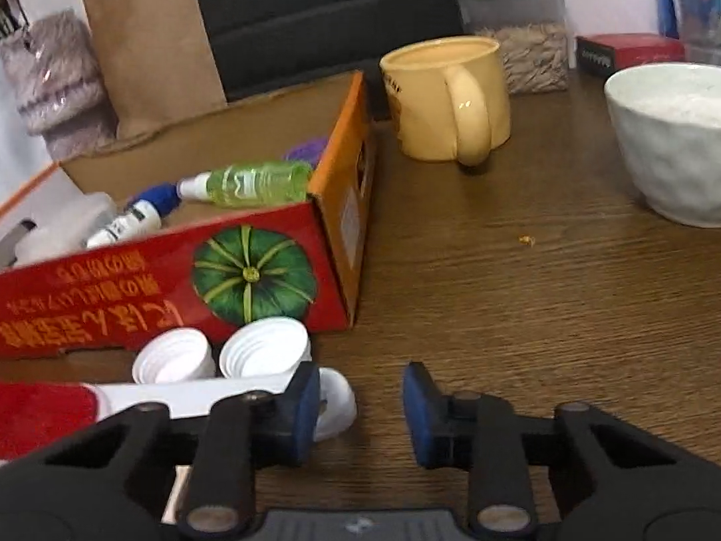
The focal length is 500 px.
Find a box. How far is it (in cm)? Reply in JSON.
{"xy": [199, 273], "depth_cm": 21.8}
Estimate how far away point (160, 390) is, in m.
0.170
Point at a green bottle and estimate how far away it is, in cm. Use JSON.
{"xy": [273, 183], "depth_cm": 34.7}
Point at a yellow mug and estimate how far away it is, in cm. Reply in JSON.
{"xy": [446, 87], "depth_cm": 31.8}
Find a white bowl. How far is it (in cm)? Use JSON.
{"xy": [705, 171], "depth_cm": 19.5}
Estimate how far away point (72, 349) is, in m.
0.262
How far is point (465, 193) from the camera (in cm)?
31.6
